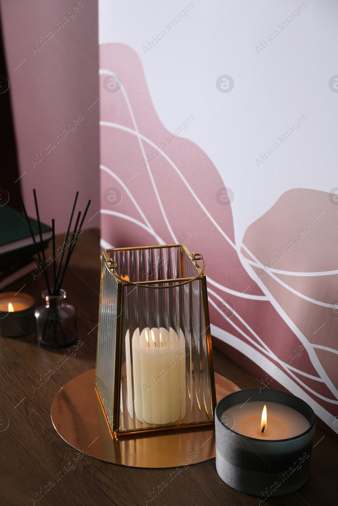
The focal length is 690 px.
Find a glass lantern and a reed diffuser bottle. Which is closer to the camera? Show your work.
Glass lantern: pixel (155, 340), depth ≈ 81.4 cm
Reed diffuser bottle: pixel (54, 296), depth ≈ 101.7 cm
Compare the depths: 81.4 < 101.7
Answer: glass lantern
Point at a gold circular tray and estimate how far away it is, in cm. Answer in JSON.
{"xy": [125, 449], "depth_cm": 80.8}
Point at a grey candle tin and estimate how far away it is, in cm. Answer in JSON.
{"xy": [262, 454], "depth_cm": 71.9}
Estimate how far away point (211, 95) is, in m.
0.944
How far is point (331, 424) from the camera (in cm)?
83.5
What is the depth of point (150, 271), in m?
0.914
